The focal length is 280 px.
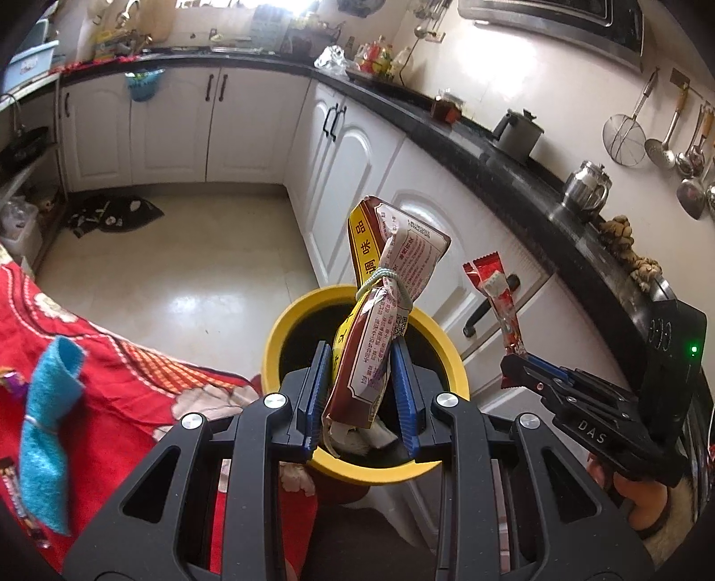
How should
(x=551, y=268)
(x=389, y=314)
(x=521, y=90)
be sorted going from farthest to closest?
(x=521, y=90) → (x=551, y=268) → (x=389, y=314)

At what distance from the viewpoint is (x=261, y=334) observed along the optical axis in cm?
87.0

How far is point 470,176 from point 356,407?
35.1cm

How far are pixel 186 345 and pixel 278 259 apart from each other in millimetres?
534

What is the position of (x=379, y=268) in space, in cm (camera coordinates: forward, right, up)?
(12.7, 1.0, 0.8)

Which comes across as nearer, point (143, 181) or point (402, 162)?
point (402, 162)

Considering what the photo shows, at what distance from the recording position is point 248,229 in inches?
46.61

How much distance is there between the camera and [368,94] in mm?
546

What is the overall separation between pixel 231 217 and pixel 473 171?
3.813 ft

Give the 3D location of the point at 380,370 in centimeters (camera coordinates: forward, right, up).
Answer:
(10.8, 1.0, -3.5)

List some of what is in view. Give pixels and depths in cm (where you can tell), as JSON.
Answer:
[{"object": "folded blue rag", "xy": [47, 425]}, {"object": "yellow-rimmed trash bin", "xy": [286, 326], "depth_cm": 32.0}, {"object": "red floral cloth", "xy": [134, 371], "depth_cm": 16.8}, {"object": "brown-and-yellow seasoning packet", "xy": [380, 313], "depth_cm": 11.4}]

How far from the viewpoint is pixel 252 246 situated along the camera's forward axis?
1123mm

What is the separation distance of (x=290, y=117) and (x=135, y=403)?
4.215ft

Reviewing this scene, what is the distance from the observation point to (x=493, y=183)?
12.03 inches

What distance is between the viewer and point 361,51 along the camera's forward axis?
1.118 metres

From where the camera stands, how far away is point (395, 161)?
1.758ft

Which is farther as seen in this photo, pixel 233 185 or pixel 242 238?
pixel 233 185

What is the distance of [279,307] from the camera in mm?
969
